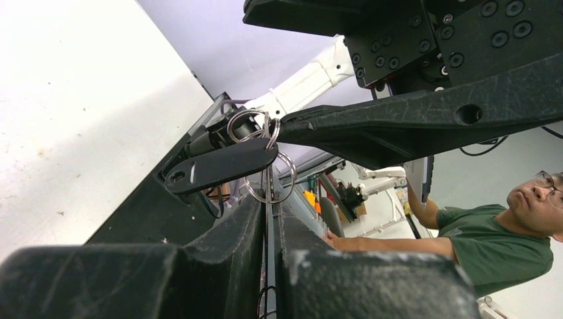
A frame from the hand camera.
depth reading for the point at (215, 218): 0.500 metres
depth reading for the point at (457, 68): 0.134 metres
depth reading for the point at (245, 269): 0.071 metres
